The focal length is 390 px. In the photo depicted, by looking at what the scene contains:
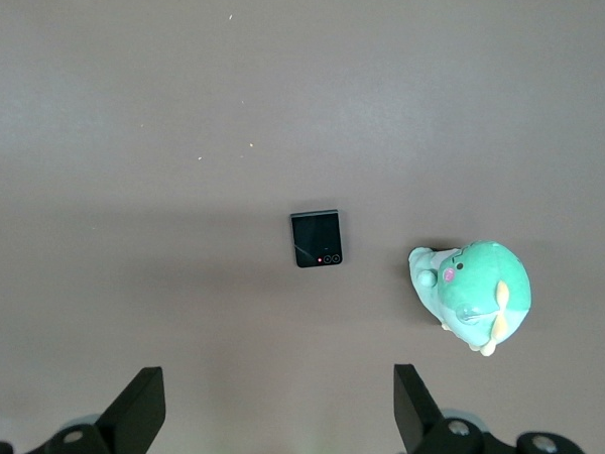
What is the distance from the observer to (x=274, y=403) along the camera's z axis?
2.150 feet

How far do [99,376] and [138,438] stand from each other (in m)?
0.639

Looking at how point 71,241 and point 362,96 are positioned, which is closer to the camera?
point 362,96

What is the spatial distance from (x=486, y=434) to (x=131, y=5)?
654 millimetres

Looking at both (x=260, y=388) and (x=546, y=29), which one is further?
(x=260, y=388)

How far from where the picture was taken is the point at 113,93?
22.78 inches

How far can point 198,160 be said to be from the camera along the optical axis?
59.0cm

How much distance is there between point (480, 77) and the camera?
0.548 meters

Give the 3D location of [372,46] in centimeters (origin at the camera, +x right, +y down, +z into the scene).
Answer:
(9.9, -25.4, 54.9)

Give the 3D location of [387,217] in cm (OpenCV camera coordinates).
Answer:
(12.9, -1.4, 59.0)

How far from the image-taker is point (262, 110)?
57.2 cm

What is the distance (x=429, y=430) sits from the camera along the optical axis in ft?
0.362

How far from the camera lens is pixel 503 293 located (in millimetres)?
419

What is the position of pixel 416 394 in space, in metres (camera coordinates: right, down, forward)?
(0.036, 0.053, 0.122)

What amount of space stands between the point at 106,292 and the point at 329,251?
1.213 ft

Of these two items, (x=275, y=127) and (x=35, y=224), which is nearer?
(x=275, y=127)

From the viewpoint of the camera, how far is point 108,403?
2.205ft

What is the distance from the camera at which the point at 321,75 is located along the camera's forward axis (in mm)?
559

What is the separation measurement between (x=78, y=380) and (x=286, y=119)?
56.6 centimetres

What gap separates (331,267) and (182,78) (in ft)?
1.178

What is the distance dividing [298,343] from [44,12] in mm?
623
